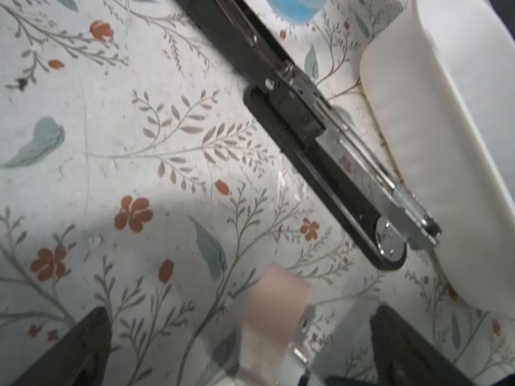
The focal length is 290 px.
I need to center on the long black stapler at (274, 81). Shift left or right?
right
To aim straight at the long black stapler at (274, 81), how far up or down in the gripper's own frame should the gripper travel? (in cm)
5.1 up
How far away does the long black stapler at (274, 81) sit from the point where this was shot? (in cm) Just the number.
16.7
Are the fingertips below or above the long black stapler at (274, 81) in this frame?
below
